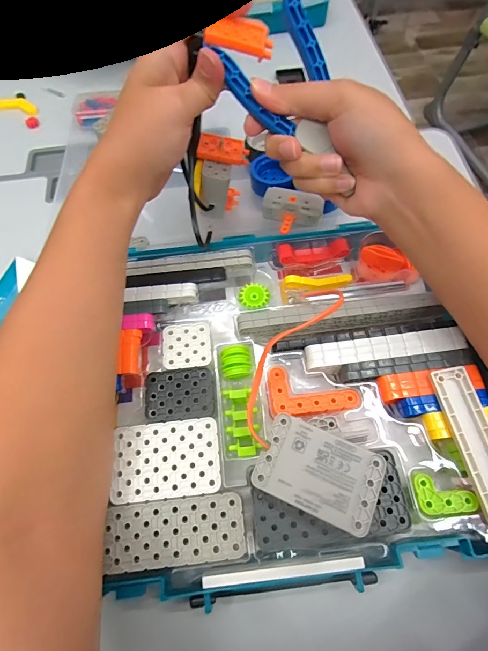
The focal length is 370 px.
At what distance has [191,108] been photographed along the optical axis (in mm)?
228

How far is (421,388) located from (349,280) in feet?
0.339

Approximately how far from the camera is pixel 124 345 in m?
0.293

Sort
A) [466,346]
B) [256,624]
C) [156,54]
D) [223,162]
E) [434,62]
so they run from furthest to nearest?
[434,62], [223,162], [466,346], [256,624], [156,54]

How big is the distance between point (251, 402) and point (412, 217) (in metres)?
0.164

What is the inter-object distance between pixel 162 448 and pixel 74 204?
17.2 cm

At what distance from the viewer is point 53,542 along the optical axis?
185 mm

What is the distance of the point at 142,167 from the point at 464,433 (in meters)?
0.276

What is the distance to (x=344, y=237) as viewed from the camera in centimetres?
32.8

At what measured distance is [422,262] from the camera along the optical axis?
0.839 feet

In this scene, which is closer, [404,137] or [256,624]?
[404,137]

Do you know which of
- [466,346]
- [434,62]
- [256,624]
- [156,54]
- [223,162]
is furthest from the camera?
[434,62]

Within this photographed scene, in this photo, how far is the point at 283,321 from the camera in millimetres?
297

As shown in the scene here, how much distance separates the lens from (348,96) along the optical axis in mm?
221

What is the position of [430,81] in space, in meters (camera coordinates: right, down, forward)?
(0.748, -0.978, 1.467)

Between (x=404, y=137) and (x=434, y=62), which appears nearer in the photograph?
(x=404, y=137)

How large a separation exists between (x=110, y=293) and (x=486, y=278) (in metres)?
0.245

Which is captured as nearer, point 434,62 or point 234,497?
point 234,497

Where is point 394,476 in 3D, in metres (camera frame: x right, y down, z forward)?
(0.102, 0.103, 0.248)

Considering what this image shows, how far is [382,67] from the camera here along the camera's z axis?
48.3 centimetres

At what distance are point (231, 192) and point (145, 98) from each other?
0.503 ft

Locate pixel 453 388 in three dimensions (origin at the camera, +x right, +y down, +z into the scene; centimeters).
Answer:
(15.1, 4.5, 26.3)

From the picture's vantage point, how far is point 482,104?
1.379 m
